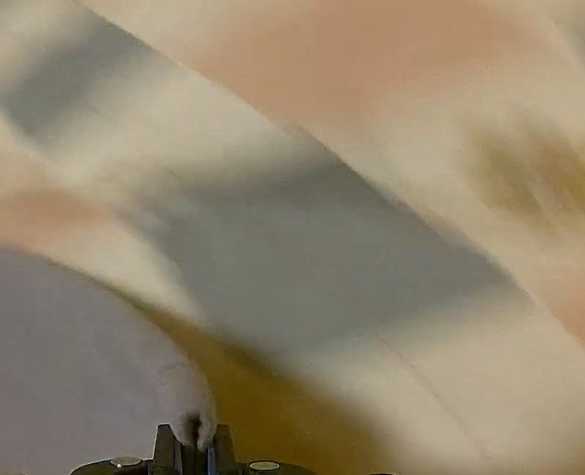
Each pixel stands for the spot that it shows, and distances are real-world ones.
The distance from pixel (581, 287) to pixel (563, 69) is 100 millimeters.
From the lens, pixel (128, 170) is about 344 millimeters away.
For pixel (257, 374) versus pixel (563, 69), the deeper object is pixel (257, 374).
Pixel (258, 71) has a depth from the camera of 311 millimeters.
